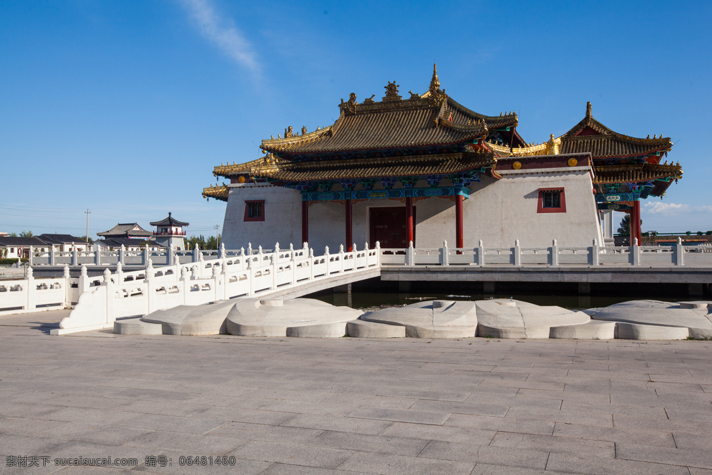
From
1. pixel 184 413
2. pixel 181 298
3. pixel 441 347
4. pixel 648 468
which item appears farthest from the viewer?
pixel 181 298

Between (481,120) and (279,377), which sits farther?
(481,120)

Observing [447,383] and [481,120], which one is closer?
[447,383]

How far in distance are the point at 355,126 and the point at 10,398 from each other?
960 inches

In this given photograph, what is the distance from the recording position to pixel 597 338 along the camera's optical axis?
8.20m

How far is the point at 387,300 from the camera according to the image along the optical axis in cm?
2148

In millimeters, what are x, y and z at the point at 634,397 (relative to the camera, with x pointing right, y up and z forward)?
(2435, -1398, 4820)

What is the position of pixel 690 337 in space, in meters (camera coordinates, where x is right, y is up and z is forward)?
(4.96, -1.48, 8.17)

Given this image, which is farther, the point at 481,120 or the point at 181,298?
the point at 481,120

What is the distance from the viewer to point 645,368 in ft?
19.8

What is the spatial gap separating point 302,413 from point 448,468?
1.50 m

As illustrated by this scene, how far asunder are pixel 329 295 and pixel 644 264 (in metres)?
11.7

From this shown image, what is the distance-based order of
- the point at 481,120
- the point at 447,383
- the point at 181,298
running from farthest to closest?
the point at 481,120 > the point at 181,298 > the point at 447,383

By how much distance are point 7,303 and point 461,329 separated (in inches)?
413

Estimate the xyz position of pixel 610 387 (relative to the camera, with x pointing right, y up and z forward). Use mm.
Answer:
(2397, -1412, 5199)

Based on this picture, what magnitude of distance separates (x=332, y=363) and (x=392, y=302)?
47.7 ft

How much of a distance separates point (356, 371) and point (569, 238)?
21254 mm

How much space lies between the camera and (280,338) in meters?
8.57

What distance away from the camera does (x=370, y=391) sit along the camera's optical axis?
16.8 feet

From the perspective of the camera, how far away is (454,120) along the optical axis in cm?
2834

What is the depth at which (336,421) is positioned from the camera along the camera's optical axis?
4.22m

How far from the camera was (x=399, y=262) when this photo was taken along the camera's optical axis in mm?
22484

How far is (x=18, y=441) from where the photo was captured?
380cm
